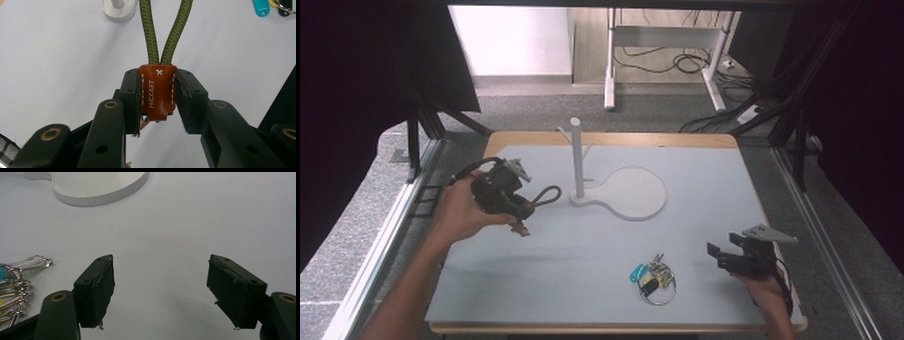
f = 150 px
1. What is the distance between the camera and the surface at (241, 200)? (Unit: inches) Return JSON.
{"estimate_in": 8.0}
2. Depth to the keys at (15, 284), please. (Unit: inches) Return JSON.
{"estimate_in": 5.7}
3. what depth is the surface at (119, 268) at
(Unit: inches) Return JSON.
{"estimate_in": 6.3}
